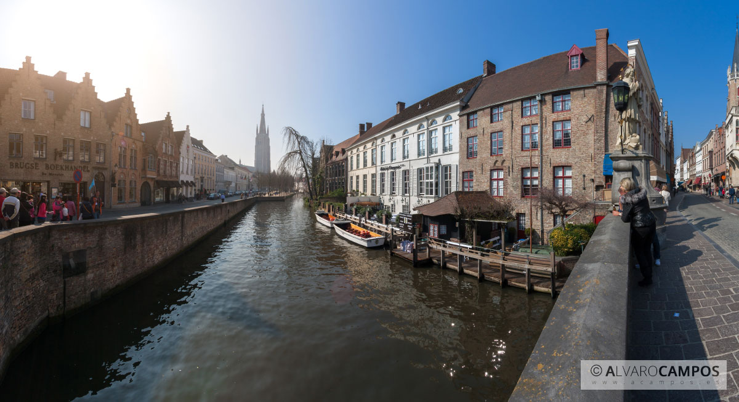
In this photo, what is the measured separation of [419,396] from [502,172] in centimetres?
1767

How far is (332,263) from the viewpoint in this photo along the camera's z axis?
56.7 ft

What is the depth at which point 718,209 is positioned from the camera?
15.0m

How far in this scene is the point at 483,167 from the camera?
858 inches

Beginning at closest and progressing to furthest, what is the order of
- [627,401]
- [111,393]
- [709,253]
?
1. [627,401]
2. [709,253]
3. [111,393]

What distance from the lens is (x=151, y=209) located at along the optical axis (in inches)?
1012

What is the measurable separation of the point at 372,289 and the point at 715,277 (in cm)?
1034

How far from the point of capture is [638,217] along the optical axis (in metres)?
4.49

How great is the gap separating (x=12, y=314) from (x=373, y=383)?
8905mm

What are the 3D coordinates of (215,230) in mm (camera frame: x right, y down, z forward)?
(-14063, 2695, 27312)

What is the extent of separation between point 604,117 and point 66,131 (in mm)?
37891

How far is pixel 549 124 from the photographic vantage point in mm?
18828

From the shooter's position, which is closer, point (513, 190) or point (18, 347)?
point (18, 347)

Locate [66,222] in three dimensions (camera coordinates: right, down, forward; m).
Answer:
(-10.00, 0.71, 9.88)

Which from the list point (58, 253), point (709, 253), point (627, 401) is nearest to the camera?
point (627, 401)

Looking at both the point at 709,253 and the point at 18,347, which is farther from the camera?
the point at 18,347

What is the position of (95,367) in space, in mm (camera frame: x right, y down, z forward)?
(-6918, 4193, 7555)

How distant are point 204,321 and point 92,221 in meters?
5.50

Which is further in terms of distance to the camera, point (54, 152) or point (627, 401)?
point (54, 152)

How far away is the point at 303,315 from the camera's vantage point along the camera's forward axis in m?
10.3

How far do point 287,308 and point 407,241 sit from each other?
9.78 meters

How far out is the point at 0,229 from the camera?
30.3 ft

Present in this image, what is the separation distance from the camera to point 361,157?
136ft
